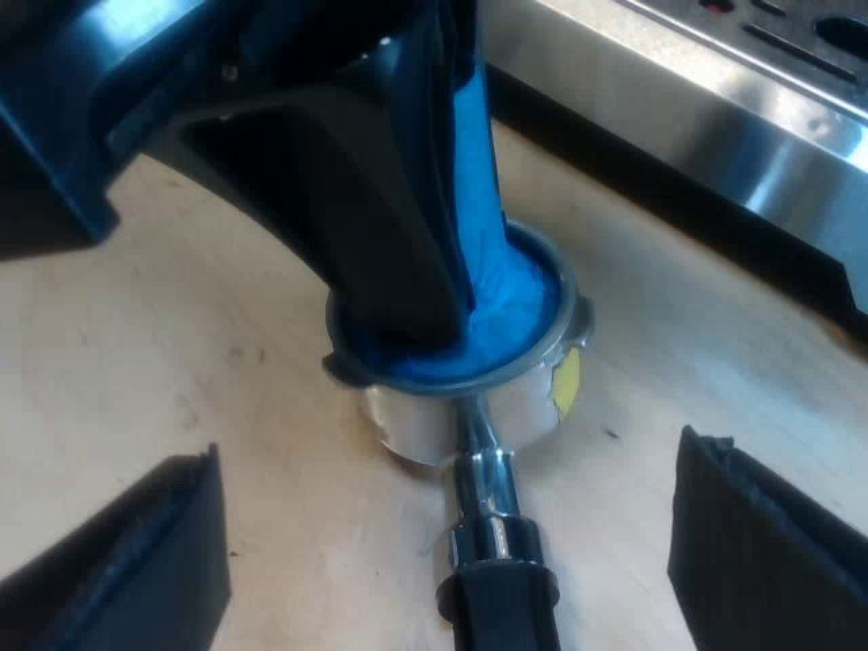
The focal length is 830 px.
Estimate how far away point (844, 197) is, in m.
0.223
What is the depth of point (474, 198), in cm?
17.3
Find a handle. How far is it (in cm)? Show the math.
Location: (498, 602)
Edge pixels: (438, 605), (554, 605)
Size in the image = 554 - 438 = 116 px
Physical size: about 2.5 cm
Distance from the camera = focal length * physical size / size in the image = 830 * 2.5 / 116 = 17.9 cm
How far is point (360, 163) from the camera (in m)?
0.135
